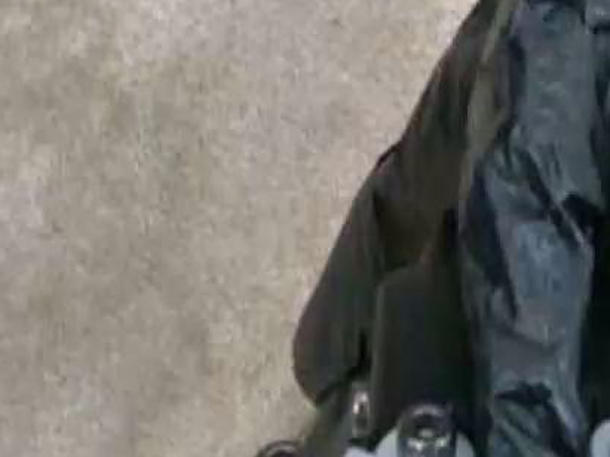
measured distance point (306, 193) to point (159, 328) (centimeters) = 8.4
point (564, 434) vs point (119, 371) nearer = point (564, 434)
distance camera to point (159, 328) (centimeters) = 33.4
